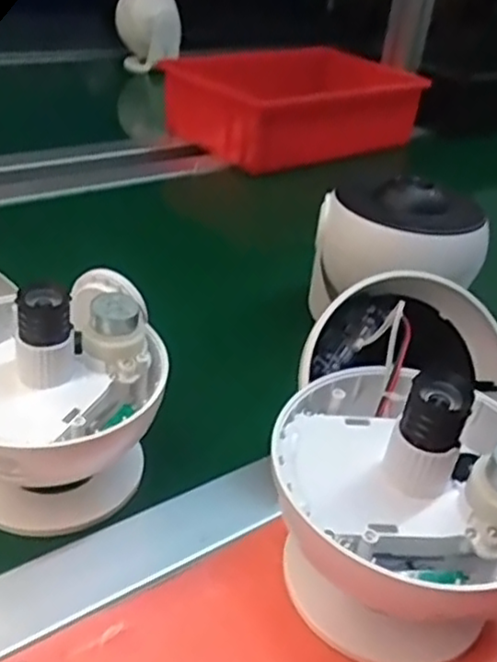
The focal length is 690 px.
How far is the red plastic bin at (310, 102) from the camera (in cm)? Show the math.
Edge pixels: (166, 106), (431, 85)
Real span: about 35.0 cm
Span in the image = sqrt((431 - 166)^2 + (106 - 85)^2) = 266 px
Depth = focal length * real span / span in the image = 690 * 35.0 / 266 = 90.8 cm
